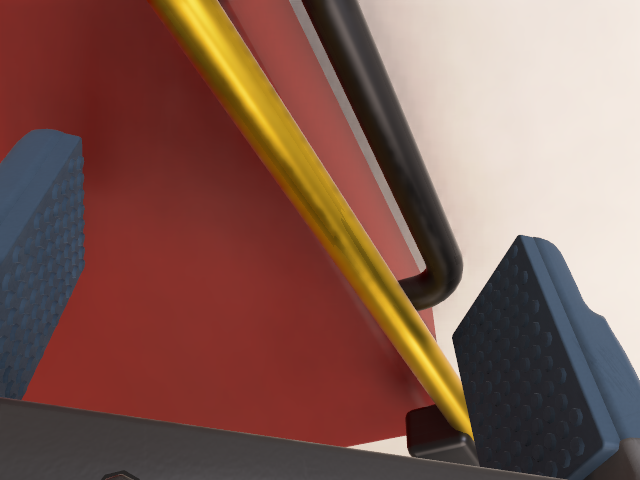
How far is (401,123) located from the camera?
4.81 inches

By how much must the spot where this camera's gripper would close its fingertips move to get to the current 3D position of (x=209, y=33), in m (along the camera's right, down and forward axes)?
(-0.013, -0.037, -0.037)

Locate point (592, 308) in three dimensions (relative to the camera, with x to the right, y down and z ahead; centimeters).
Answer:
(13.2, 3.3, 27.0)

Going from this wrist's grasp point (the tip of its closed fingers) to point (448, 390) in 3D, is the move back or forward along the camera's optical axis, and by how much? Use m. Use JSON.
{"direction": "forward", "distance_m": 0.023}

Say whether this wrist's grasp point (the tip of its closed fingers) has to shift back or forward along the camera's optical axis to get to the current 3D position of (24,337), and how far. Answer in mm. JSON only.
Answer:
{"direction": "back", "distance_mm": 31}

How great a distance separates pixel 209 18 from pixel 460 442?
13.5cm

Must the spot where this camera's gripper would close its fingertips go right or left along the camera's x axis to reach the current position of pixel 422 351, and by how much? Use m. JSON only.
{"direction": "right", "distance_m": 0.032}

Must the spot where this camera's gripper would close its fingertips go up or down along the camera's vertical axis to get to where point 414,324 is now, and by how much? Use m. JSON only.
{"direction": "down", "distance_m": 0.019}

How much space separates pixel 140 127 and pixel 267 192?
35 mm

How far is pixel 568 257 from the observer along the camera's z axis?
0.25 metres

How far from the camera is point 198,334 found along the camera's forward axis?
0.600 ft

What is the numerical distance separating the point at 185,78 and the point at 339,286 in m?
0.07

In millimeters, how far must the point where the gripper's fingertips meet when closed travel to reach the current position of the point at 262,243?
27

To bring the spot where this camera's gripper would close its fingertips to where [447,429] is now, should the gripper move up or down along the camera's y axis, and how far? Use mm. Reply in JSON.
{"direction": "down", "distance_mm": 55}

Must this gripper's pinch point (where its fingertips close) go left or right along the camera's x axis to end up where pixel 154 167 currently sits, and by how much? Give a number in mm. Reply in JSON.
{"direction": "left", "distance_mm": 36}

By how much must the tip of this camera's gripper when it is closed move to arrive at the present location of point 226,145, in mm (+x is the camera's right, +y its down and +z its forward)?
(-17, -25, 5)

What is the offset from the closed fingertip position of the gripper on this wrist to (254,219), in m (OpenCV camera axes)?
(-0.012, -0.008, 0.019)

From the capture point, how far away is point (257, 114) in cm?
10.3

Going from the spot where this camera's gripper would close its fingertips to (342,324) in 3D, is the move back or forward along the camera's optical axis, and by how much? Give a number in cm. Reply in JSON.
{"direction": "forward", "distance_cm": 4.5}

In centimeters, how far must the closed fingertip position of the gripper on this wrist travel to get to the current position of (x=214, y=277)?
4.3
